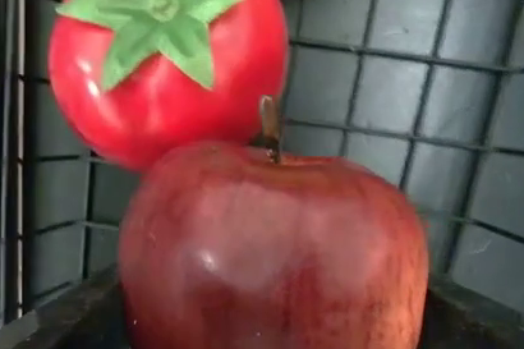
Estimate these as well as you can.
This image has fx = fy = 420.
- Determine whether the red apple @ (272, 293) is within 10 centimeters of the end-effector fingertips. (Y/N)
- Y
